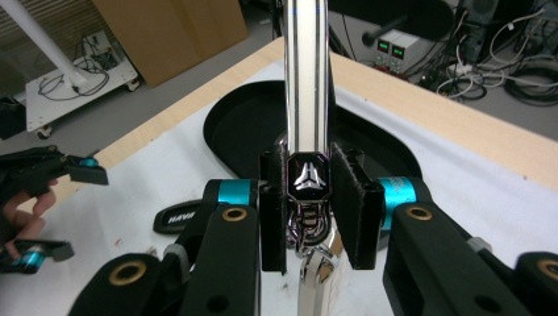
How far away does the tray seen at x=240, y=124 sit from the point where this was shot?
Maybe 420 millimeters.
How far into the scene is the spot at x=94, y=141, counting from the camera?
That's 1563 millimeters.
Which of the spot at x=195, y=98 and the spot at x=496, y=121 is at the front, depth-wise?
The spot at x=496, y=121 is in front.
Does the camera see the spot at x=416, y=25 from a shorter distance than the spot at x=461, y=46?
yes
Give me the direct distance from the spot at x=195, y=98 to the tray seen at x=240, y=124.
Straight line: 150 millimeters.
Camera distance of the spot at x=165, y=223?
It's 324 millimeters away.
